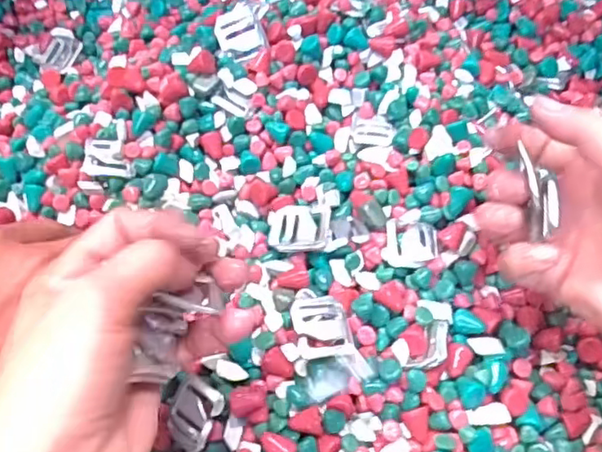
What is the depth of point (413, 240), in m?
0.34
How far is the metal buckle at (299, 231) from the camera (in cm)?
35.4
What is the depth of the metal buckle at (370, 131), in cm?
39.8
